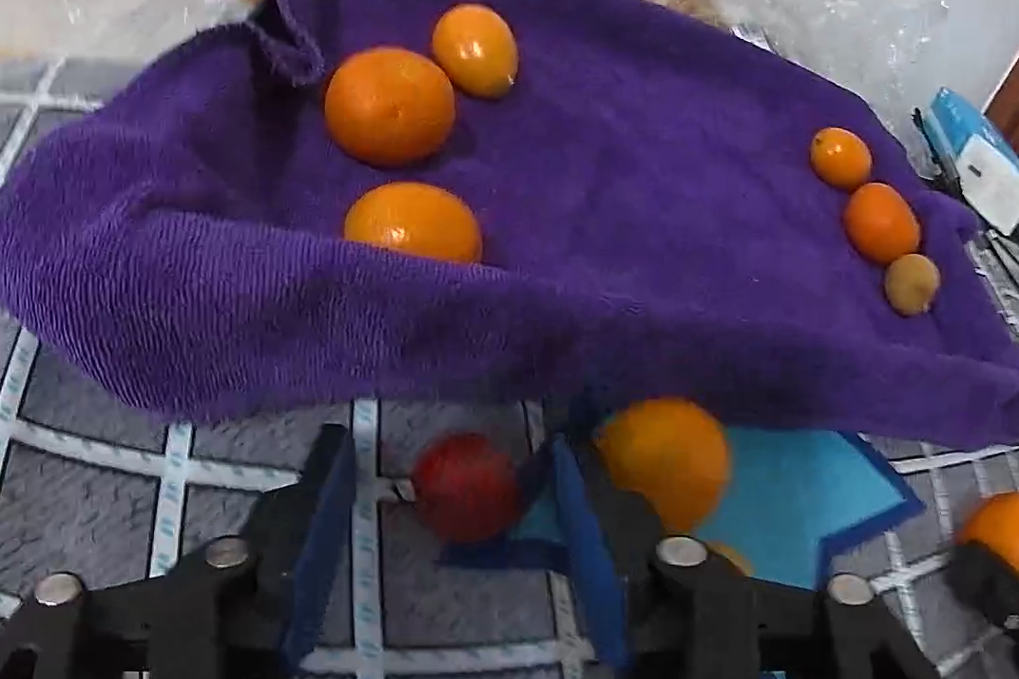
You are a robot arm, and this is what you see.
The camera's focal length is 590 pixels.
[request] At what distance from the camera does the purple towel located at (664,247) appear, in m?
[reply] ~0.187m
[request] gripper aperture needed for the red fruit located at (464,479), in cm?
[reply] ~2.1cm
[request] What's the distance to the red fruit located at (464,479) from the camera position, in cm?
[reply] ~11.1cm
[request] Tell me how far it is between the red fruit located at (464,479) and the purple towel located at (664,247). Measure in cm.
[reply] ~11.5cm
